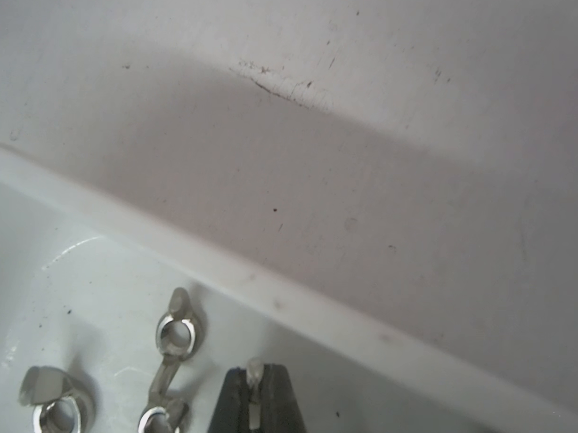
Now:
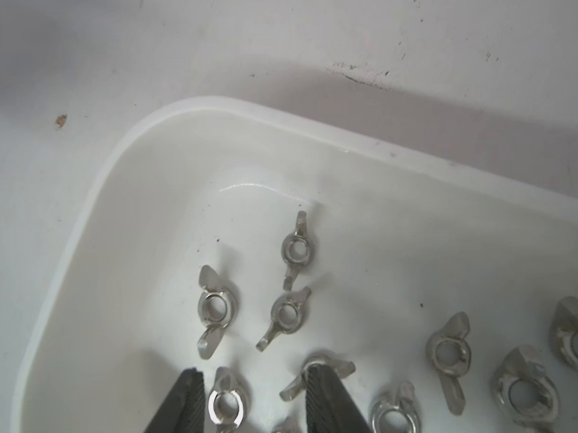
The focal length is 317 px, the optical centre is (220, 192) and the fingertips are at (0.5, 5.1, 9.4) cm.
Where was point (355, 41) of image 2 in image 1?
[271, 32]
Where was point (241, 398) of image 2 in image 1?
out of view
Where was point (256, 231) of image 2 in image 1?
[124, 300]
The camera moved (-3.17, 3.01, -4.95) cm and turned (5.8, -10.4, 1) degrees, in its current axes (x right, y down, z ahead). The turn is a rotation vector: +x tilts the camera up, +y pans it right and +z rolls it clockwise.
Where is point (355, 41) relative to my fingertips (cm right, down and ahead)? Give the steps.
Match in image 1: (271, 32)
Lens distortion: small
Corrected for the turn = (271, 32) rotated by (-5.8, 10.4, -1) degrees = (326, 63)
Parallax in x = 326 - 355 = -29 px
Pixels from centre = 326 - 220 = 106 px
Depth = (focal length * move right - pixels from centre * move ahead) / parallax = (317 * (-3.17) - 106 * (-4.95)) / (-29) = (-1004.89 - (-524.7)) / (-29) = -480.19 / (-29) = 16.6 cm
Right of the camera: about 7.1 cm
Down from the camera: about -7.4 cm
From the fingertips = (right, down, depth) - fingertips = (7.1, -7.4, 16.6) - (0.5, 5.1, 9.4) = (6.6, -12.5, 7.2) cm
If I closed now, would that point be between the fingertips? no
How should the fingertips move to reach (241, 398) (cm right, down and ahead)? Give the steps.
Match in image 1: out of view, so can't triangulate
Depth by eye: about 14.3 cm
Right of the camera: about 0.9 cm
Down from the camera: about 8.7 cm
From the fingertips = (right, down, depth) - fingertips = (0.9, 8.7, 14.3) - (0.5, 5.1, 9.4) = (0.4, 3.6, 4.9) cm
If I closed now, would that point be between the fingertips? no
